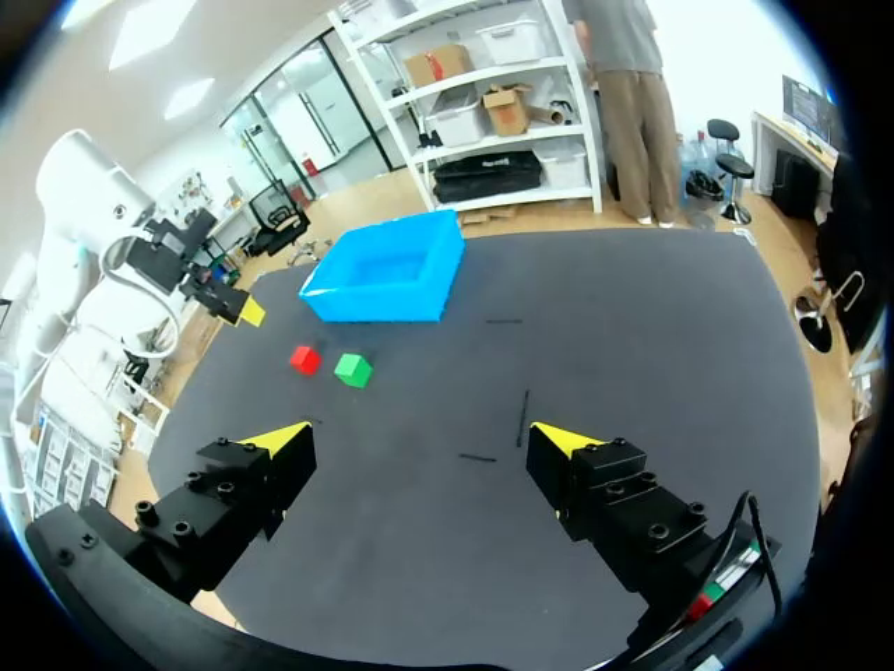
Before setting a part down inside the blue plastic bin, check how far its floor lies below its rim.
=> 7.0 cm
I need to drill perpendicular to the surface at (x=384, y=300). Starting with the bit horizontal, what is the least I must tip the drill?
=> 3°
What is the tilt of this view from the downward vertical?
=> 43°
